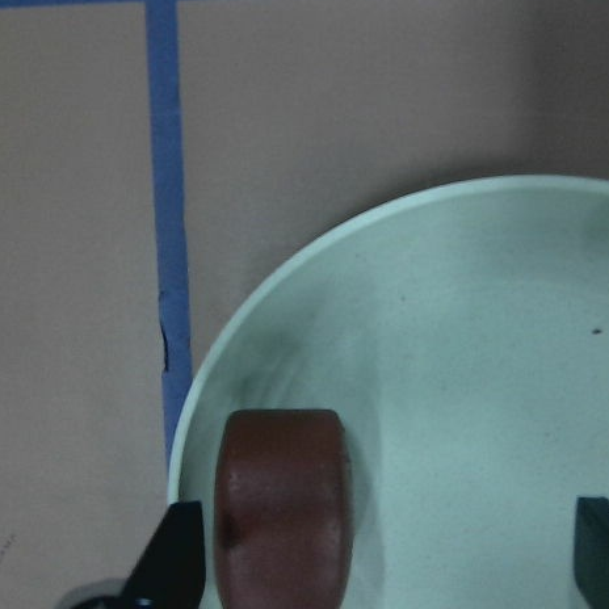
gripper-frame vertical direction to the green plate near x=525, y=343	up
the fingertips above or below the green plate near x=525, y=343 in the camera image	below
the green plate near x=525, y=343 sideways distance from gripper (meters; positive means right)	0.04
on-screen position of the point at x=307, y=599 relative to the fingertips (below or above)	below
